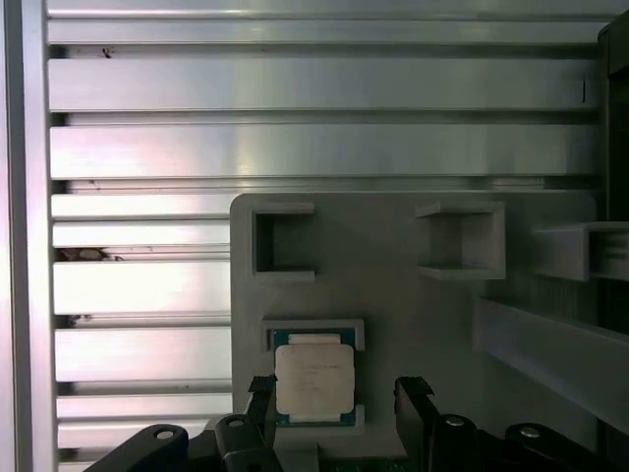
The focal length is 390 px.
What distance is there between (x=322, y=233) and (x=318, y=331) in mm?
55

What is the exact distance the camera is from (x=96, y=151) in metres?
0.23

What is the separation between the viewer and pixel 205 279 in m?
0.23

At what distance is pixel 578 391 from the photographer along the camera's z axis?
14.3 centimetres

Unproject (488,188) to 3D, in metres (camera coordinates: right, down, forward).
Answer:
(0.106, -0.032, 0.235)

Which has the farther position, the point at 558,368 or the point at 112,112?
the point at 112,112

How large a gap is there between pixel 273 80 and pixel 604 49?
0.19 metres

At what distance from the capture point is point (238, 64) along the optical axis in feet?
0.75

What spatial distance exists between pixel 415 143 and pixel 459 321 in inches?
4.28

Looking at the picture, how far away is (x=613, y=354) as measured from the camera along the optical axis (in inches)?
4.94

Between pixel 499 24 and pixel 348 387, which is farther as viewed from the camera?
pixel 499 24

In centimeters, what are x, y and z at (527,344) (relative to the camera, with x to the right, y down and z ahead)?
(9.7, 4.7, 17.6)

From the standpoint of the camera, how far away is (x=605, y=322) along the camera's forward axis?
224 mm

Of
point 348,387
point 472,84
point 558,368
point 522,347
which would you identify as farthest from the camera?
point 472,84

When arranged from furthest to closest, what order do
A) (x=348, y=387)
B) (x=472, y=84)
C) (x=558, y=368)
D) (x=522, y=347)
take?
(x=472, y=84) > (x=348, y=387) > (x=522, y=347) > (x=558, y=368)

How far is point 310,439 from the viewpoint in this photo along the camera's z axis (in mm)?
225

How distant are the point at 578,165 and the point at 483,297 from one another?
0.10 m

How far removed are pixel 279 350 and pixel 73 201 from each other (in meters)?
0.15

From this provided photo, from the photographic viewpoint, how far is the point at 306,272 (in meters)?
0.19

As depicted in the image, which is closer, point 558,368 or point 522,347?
point 558,368

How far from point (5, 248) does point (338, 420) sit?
0.22 meters

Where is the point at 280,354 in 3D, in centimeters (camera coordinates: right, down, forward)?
(-1.8, 6.1, 21.0)

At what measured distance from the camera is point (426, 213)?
0.21 meters
